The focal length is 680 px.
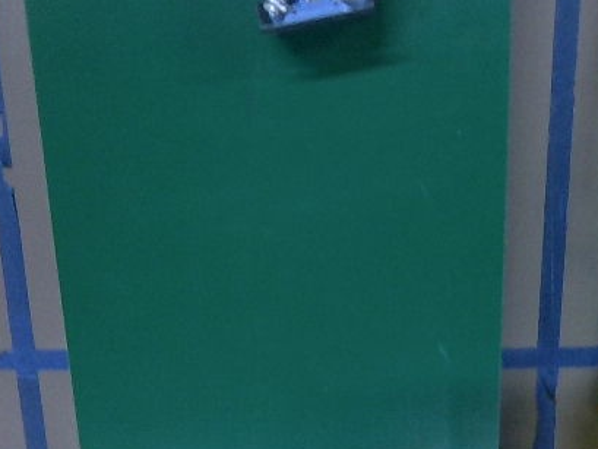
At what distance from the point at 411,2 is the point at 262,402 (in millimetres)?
141

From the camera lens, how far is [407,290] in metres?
0.23

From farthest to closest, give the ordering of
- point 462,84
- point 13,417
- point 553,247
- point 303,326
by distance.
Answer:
1. point 13,417
2. point 553,247
3. point 303,326
4. point 462,84

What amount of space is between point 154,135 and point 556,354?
199 mm

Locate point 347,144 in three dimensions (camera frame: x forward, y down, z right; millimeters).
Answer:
(216, -26, 15)

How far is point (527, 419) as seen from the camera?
0.31 metres

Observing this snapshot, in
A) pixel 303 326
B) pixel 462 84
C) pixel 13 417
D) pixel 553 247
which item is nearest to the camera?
pixel 462 84

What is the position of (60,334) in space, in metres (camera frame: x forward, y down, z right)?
(0.313, 0.050, -0.107)

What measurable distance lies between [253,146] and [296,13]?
0.146ft

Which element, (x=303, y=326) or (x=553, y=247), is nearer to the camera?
(x=303, y=326)

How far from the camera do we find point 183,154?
0.722ft

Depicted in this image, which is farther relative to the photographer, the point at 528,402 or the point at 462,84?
the point at 528,402

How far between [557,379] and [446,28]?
0.578 ft

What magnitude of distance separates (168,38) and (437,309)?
12.2 cm

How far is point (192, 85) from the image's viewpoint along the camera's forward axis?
0.706 ft

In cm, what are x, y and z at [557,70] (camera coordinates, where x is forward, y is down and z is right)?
(27.2, -6.3, 10.5)

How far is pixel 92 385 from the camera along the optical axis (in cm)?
23.9

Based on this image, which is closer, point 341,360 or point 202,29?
point 202,29

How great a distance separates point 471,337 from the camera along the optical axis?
8.93 inches

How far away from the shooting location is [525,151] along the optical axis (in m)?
0.28

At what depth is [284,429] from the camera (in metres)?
0.24

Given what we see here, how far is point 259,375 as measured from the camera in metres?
0.23

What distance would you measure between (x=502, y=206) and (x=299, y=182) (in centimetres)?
6.6
